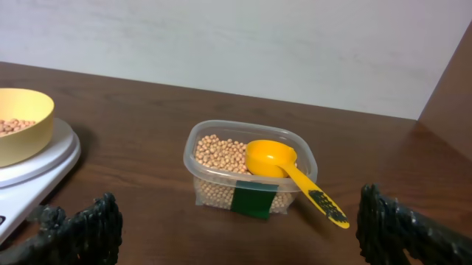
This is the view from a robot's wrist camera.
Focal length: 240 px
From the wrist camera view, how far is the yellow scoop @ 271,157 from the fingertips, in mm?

The gap is 221 mm.

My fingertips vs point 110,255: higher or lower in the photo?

In the photo, the fingertips appear higher than point 110,255.

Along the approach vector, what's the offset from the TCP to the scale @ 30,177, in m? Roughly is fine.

0.14 m.

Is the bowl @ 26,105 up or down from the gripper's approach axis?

In the tool frame, pointing straight at the bowl @ 26,105 requires the gripper to move down.

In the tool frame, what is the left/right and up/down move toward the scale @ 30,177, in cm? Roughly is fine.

In the gripper frame, pointing the fingers straight at the scale @ 30,177 calls for a shift of 23 cm to the left and 9 cm down.

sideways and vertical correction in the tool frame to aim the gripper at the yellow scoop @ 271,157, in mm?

The gripper should go 47 mm to the right and 89 mm down.

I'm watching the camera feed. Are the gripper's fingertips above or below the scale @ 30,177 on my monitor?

In the frame, the gripper's fingertips are below the scale @ 30,177.

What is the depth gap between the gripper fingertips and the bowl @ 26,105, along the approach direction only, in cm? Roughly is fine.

The bowl @ 26,105: 22 cm.

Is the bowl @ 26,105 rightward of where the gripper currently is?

Nope.

